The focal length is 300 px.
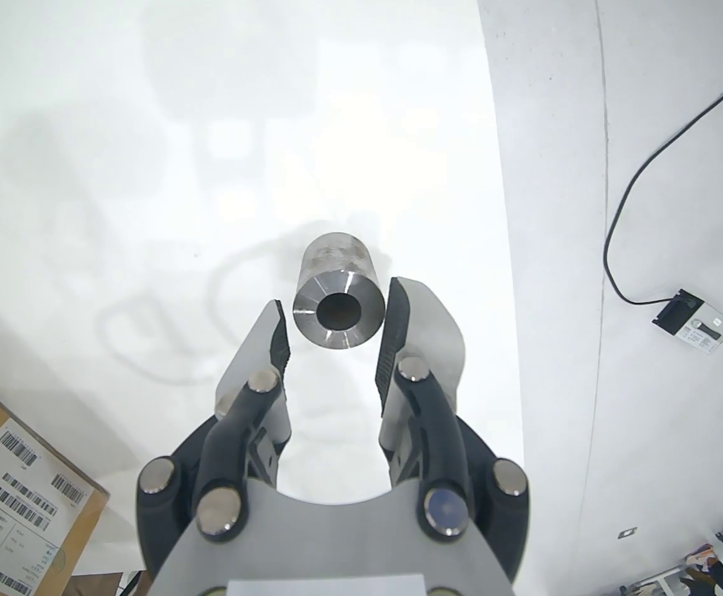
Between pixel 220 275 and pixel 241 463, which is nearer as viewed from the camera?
pixel 241 463

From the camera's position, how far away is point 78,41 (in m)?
0.103

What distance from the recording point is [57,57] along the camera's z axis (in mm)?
104

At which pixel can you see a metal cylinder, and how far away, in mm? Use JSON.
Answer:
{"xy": [339, 291], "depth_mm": 111}

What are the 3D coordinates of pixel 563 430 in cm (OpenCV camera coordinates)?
(72.4, 48.6, 111.7)

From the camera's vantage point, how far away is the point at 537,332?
0.901m

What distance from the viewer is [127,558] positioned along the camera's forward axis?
33.5 cm

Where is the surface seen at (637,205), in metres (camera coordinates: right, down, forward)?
(0.691, -0.228, 0.748)

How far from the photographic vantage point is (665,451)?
126.2 cm

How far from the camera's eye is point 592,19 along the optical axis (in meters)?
0.560

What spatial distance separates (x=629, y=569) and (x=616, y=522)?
874 mm

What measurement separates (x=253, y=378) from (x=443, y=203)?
0.123 meters

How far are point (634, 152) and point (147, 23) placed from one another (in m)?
0.961

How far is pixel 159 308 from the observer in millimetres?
172

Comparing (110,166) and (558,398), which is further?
(558,398)

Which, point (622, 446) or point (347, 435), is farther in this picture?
point (622, 446)

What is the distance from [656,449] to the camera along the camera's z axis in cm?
124.8

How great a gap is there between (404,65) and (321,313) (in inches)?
4.31
